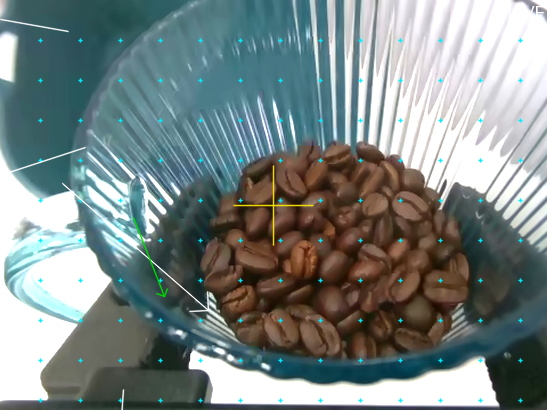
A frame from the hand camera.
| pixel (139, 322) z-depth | 80 millimetres |
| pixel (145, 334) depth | 77 millimetres |
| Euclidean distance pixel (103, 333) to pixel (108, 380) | 13 millimetres |
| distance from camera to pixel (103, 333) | 77 millimetres |
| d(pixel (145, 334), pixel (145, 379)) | 11 millimetres |
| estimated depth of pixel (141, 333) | 77 millimetres |
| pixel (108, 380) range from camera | 67 millimetres |
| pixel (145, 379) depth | 68 millimetres |
